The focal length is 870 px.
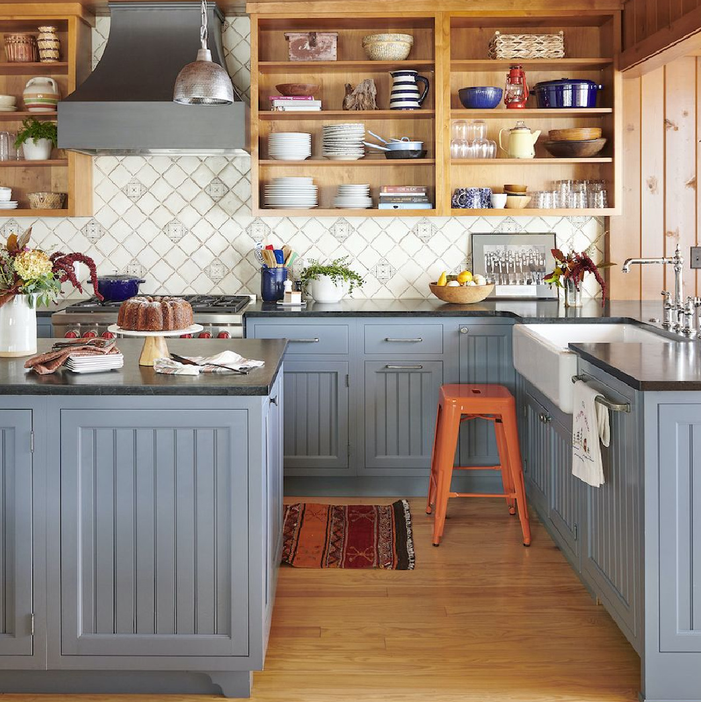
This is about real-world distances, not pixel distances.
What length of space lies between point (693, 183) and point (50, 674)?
4210 mm

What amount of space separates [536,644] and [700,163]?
10.7 ft

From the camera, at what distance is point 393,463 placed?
15.0 ft

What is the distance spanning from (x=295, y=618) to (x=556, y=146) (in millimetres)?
3076

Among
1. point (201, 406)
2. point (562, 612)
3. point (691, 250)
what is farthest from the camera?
point (691, 250)

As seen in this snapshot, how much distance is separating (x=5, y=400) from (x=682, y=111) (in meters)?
4.10

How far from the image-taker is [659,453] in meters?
2.40

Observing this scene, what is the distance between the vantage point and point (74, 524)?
2473 millimetres

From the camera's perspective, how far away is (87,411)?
8.06ft

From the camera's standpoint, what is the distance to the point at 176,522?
97.6 inches

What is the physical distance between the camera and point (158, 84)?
471 centimetres

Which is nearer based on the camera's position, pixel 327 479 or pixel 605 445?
pixel 605 445

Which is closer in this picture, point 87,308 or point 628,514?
point 628,514

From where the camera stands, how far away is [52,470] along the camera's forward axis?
2.47m

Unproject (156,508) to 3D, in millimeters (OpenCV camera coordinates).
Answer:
(-551, 447, 2476)

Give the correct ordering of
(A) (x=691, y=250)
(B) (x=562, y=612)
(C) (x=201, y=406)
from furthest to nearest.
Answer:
(A) (x=691, y=250) > (B) (x=562, y=612) > (C) (x=201, y=406)

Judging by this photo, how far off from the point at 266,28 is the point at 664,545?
150 inches

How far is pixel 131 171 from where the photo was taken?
16.9ft

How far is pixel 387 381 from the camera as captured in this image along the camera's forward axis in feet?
14.9

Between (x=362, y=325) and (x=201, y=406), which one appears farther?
(x=362, y=325)

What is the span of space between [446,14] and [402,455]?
94.2 inches

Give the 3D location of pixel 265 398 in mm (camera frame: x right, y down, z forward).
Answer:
(-246, 138, 2530)

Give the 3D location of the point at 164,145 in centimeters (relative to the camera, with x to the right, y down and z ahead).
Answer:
(-98, -108, 459)
